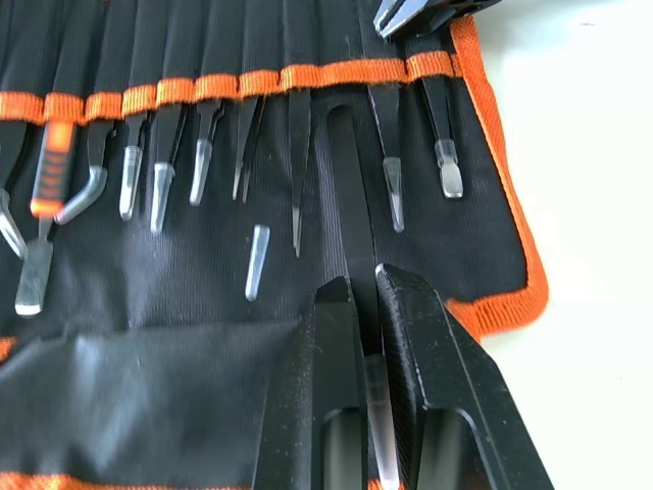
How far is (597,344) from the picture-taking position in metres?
0.11

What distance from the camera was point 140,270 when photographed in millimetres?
126

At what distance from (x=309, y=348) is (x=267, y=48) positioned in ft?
0.40

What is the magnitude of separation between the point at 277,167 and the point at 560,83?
0.11 meters

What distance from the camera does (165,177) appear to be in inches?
5.26

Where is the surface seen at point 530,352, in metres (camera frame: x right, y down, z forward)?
(0.057, 0.031, 0.112)

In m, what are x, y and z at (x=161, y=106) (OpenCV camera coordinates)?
(-0.059, -0.049, 0.144)

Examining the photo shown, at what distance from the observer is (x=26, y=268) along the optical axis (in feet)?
0.42

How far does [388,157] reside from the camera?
0.430ft

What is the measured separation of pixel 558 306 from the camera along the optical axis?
4.60 inches

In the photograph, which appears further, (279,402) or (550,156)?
(550,156)

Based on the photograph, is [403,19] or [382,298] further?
[403,19]

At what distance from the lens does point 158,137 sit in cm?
13.9

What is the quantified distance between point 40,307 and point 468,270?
0.430ft

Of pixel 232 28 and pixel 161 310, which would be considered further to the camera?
pixel 232 28

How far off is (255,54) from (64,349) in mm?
117

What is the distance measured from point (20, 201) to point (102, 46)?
2.77 inches

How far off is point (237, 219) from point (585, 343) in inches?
4.30

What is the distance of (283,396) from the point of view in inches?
2.40

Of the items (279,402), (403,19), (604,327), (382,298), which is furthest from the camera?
(403,19)

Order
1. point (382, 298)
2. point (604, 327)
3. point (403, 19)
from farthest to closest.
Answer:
1. point (403, 19)
2. point (604, 327)
3. point (382, 298)

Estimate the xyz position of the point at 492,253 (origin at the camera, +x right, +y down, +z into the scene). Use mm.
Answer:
(49, 3, 119)

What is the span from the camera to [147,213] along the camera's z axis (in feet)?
0.44
